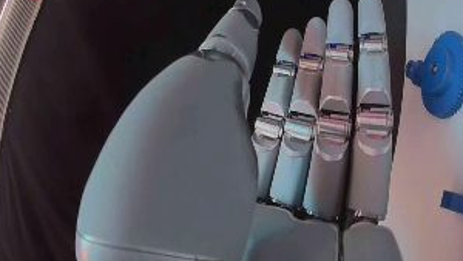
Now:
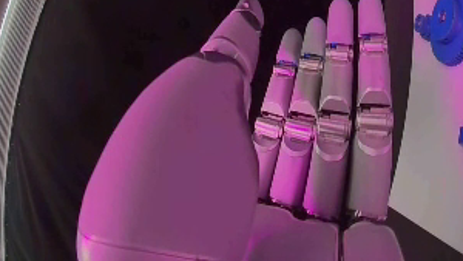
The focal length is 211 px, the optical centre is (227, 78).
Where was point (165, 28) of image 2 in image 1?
[158, 46]
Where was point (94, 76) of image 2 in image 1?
[86, 89]
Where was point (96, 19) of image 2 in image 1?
[90, 31]
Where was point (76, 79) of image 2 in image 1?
[68, 90]
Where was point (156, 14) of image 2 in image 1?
[149, 31]
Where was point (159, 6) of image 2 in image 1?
[153, 23]
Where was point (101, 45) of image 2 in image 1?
[93, 58]
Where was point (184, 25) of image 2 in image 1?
[177, 44]
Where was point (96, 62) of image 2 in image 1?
[88, 75]
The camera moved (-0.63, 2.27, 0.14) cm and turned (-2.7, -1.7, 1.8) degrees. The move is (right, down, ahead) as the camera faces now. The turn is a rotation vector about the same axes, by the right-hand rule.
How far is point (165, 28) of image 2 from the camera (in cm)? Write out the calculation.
Same point in image 1: (158, 46)
Lens distortion: too large to triangulate
Depth ≈ 68.5 cm
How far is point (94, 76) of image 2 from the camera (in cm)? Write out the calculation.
Same point in image 1: (86, 89)
Lens distortion: too large to triangulate
Depth ≈ 74.1 cm
